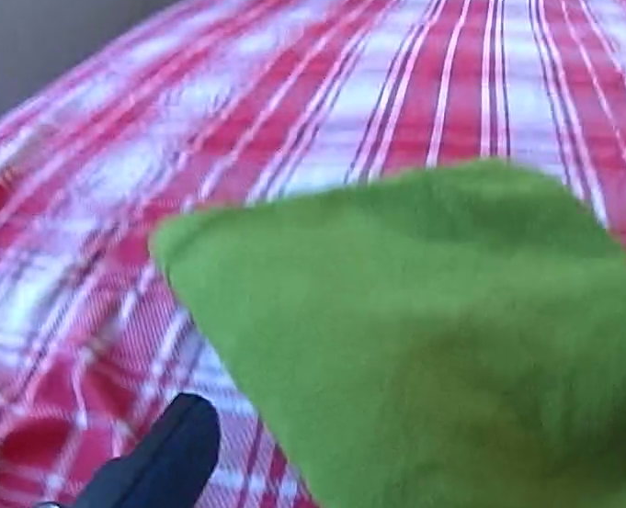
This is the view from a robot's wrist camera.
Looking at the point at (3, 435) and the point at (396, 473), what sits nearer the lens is the point at (396, 473).
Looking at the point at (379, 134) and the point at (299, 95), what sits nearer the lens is the point at (379, 134).
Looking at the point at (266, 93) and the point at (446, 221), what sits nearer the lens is the point at (446, 221).
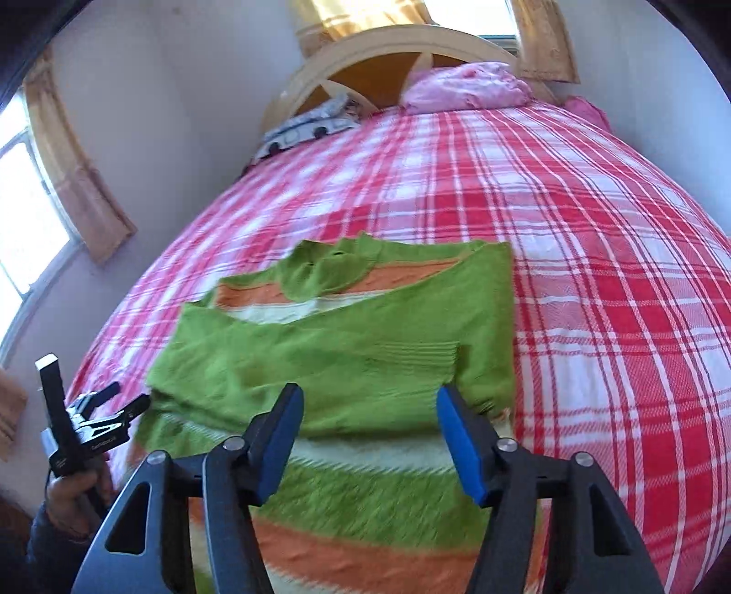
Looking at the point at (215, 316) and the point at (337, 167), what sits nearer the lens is the point at (215, 316).
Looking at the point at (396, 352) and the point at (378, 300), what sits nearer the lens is the point at (396, 352).
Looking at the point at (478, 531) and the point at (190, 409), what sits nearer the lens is the point at (478, 531).
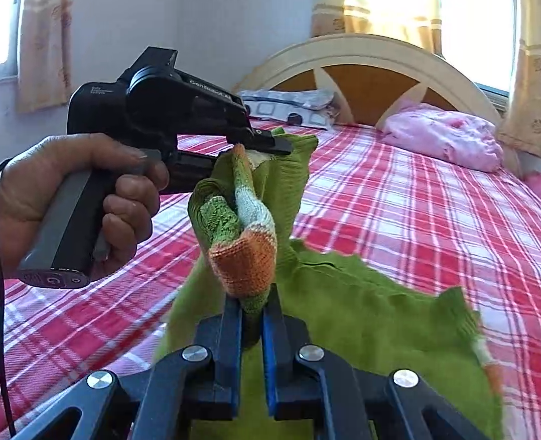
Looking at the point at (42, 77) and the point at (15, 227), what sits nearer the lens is the point at (15, 227).
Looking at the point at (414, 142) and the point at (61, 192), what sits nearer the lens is the point at (61, 192).
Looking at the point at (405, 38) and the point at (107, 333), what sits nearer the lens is the point at (107, 333).
